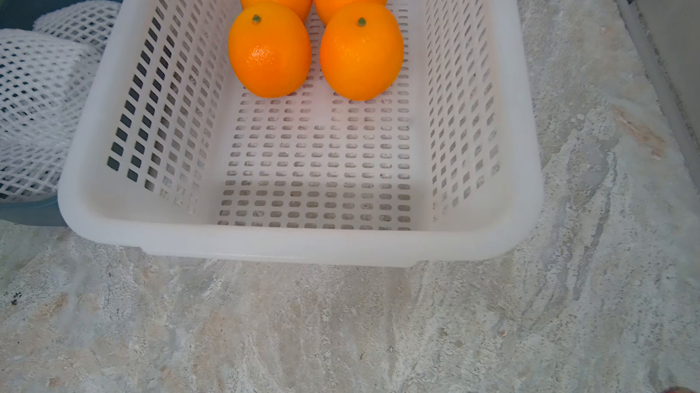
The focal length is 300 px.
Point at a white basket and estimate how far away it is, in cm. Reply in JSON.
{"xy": [403, 178], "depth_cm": 27.7}
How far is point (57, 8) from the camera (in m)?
0.32
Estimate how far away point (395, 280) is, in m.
0.25
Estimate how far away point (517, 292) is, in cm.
24.0
